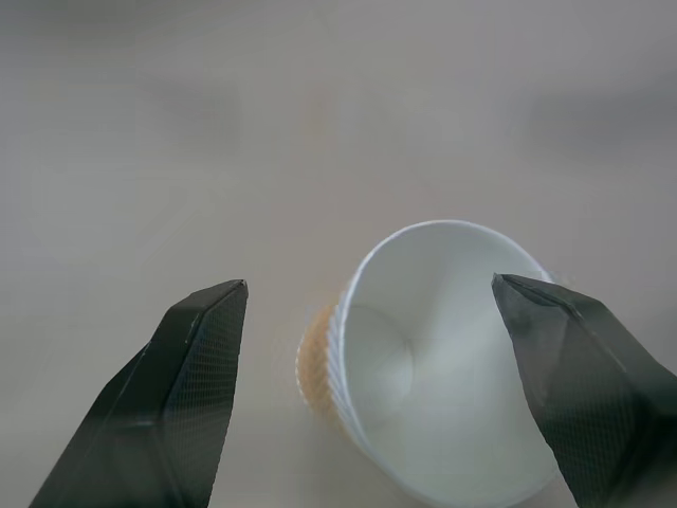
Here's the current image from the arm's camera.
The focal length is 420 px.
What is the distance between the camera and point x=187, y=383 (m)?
0.065 m.
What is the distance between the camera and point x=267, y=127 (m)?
0.226 m.
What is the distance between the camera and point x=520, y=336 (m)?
0.090 m.
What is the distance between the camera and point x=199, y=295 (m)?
0.084 m.
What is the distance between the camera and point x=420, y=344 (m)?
0.190 m.
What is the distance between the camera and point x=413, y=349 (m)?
0.195 m.
